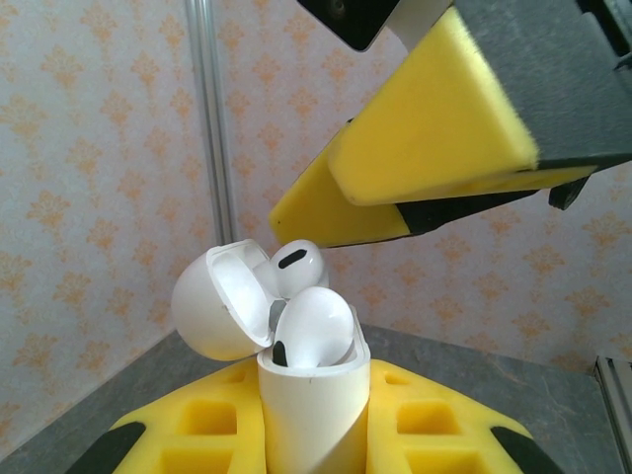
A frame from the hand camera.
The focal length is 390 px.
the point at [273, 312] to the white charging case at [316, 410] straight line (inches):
1.0
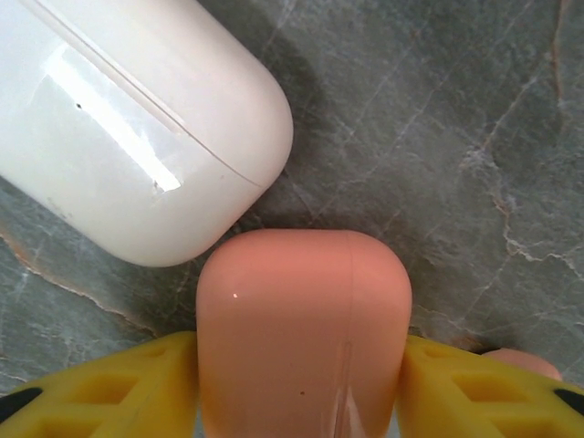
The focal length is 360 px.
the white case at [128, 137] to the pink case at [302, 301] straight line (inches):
1.6
